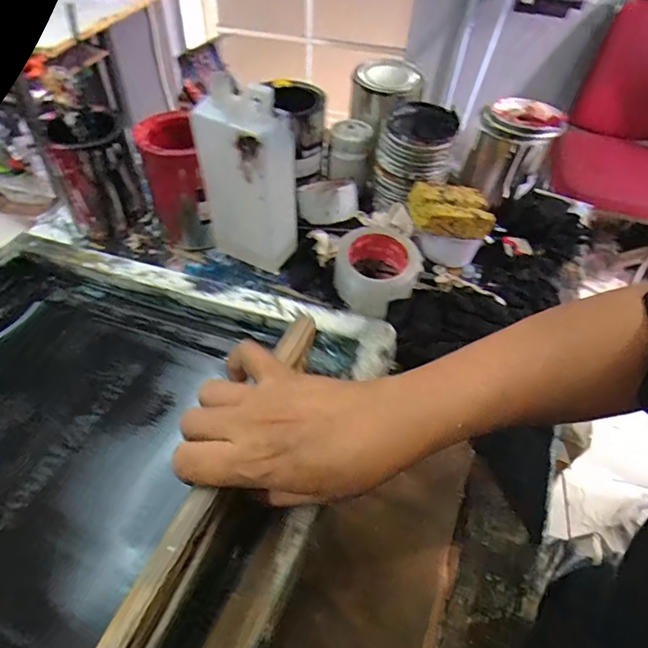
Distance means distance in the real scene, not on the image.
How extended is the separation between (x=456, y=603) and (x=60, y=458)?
0.36m

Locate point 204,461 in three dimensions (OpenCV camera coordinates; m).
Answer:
(-0.070, 0.080, 0.269)

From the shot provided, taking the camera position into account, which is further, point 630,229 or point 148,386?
point 630,229

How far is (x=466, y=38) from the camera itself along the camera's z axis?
1628 mm

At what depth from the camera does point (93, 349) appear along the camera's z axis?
494 mm

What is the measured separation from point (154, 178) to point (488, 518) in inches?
20.95

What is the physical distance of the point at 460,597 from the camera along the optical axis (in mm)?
391

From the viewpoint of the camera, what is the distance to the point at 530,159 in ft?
2.08

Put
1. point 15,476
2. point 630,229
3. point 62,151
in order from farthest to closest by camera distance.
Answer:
1. point 630,229
2. point 62,151
3. point 15,476

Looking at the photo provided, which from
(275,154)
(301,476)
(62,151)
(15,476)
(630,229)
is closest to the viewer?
(301,476)

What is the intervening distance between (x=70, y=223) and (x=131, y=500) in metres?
0.47

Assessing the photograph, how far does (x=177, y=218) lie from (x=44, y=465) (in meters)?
0.34

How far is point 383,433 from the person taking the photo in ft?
0.91

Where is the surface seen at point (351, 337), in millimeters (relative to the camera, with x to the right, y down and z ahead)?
(26, 13, 436)

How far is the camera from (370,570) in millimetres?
583

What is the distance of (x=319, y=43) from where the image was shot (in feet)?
6.47

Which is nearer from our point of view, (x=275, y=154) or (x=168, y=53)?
(x=275, y=154)

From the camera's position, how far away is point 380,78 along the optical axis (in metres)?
0.69

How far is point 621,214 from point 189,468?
65.20 inches

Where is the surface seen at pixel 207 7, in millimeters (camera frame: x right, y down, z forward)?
(-500, -1360, 1985)

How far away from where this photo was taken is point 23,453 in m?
0.41

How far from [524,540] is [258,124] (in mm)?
480

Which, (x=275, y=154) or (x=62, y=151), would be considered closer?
(x=275, y=154)
